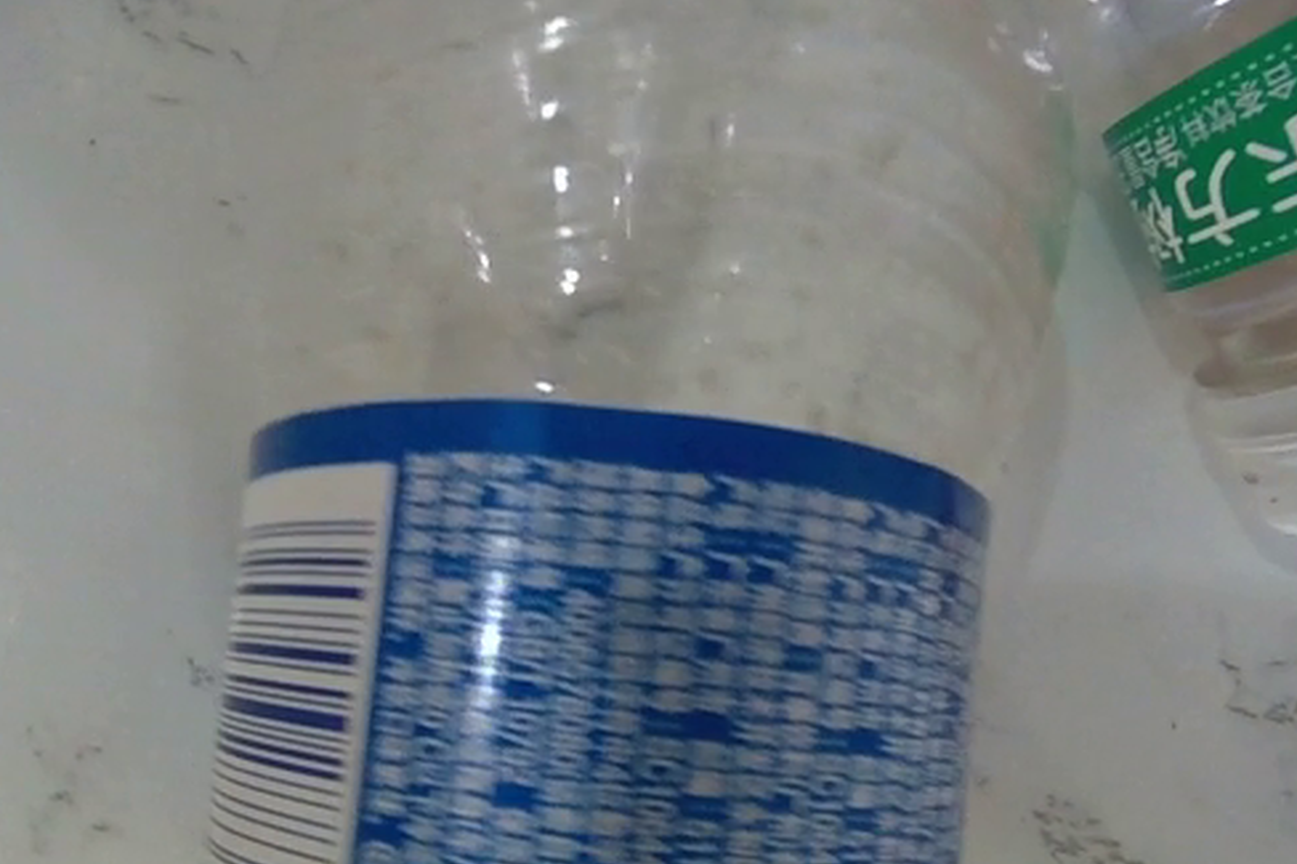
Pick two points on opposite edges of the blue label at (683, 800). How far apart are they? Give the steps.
Actual span ≈ 4.9 cm
Edge pixels: (218, 751), (958, 829)
Apparent span = √((958 − 218)² + (829 − 751)²) = 744 px
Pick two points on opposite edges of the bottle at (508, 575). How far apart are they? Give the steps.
Actual span ≈ 5.0 cm
Edge pixels: (241, 542), (975, 633)
Apparent span = √((975 − 241)² + (633 − 542)²) = 740 px
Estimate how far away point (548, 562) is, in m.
0.060
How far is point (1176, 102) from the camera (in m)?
0.097
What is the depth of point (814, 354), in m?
0.120
